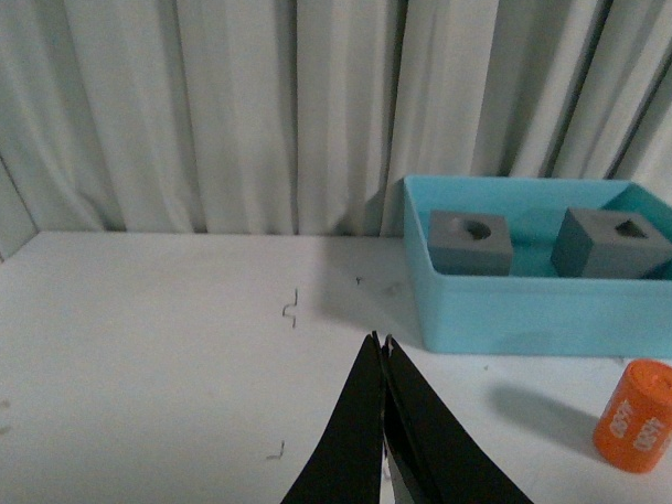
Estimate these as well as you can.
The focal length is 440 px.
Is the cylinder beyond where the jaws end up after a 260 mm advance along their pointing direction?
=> No
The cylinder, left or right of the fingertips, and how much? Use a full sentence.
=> To be in line with the cylinder, the fingertips should slide 221 mm to the right.
